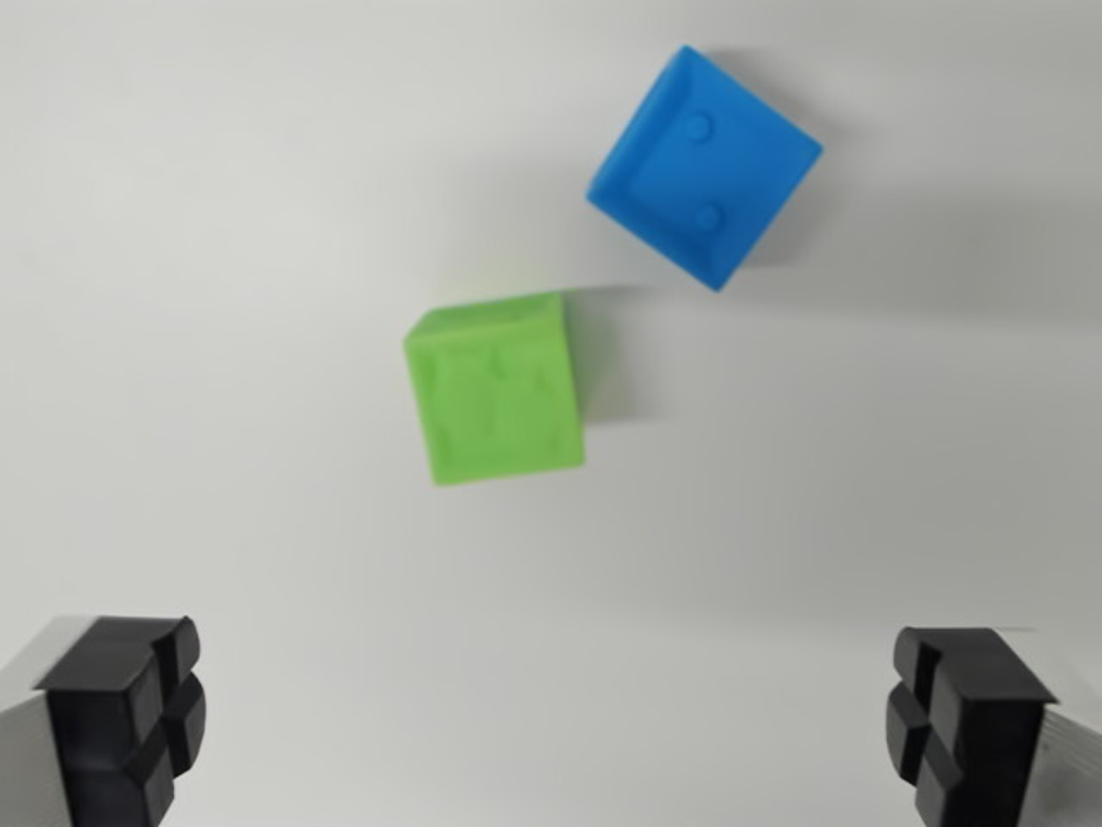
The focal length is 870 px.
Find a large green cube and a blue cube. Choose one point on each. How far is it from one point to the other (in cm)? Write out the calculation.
Large green cube: pixel (491, 374), depth: about 29.5 cm
Blue cube: pixel (706, 164), depth: about 27.7 cm
Offset across the image: about 9.6 cm
Depth offset = 29.5 - 27.7 = 1.8 cm
Total distance = sqrt(offset across the image^2 + depth offset^2) = sqrt(9.6^2 + 1.8^2) = 9.8 cm
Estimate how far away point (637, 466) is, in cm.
35.7
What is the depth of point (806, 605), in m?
0.374
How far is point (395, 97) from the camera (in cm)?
31.8
